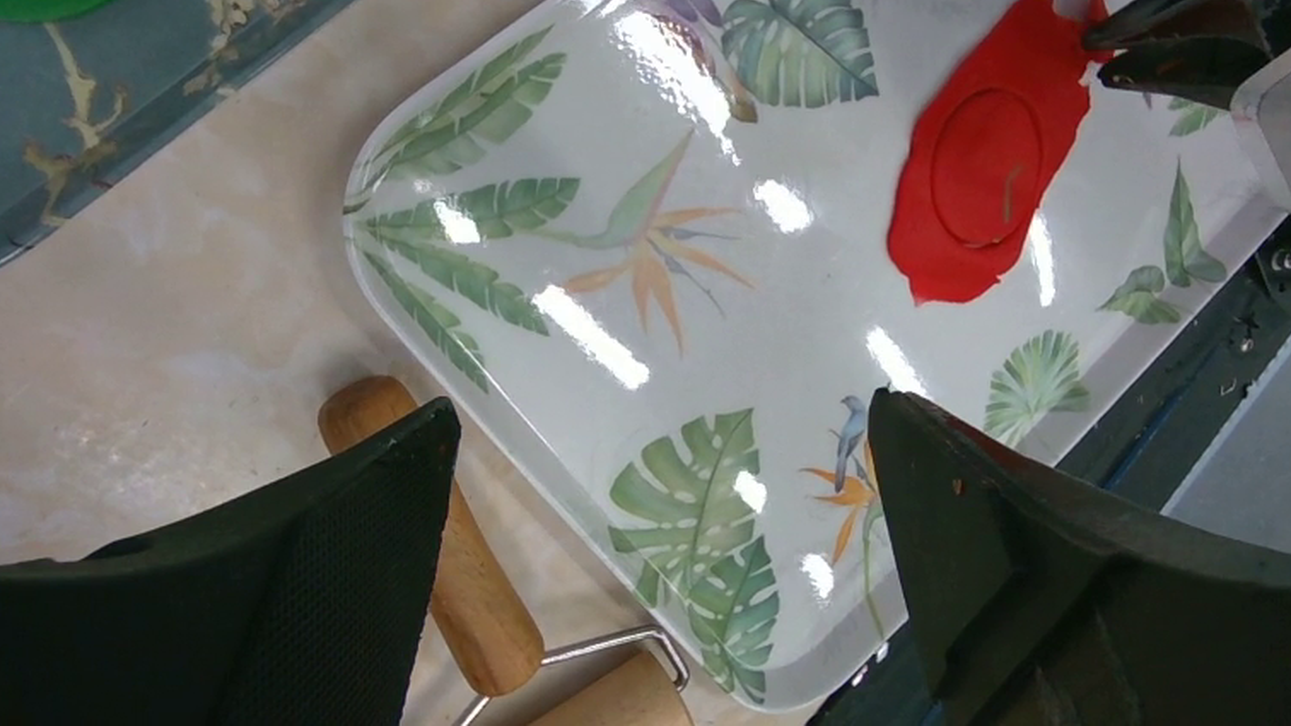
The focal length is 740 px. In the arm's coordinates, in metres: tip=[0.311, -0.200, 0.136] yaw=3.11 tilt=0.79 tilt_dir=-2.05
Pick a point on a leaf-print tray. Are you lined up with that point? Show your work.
Leaf-print tray: pixel (620, 195)
Going straight down, the gripper lands at: (540, 316)
Gap right in the picture ≈ 0.030 m
Gap up in the picture ≈ 0.041 m
Picture right, in the arm's axes = (cos(yaw), sin(yaw)) = (cos(3.11), sin(3.11)) = (-1.000, 0.032)
Picture up, in the arm's axes = (-sin(yaw), cos(yaw)) = (-0.032, -1.000)
Move = gap right × picture right + gap up × picture up = 0.030 × (-1.000, 0.032) + 0.041 × (-0.032, -1.000) = (-0.031, -0.040) m
New position = tip + move = (0.311, -0.200) + (-0.031, -0.040) = (0.280, -0.240) m
Distance to move = √((-0.031)² + (-0.040)²) = 0.051 m
Lined up (within 0.02 m)? 0.051 ≥ 0.02, so no
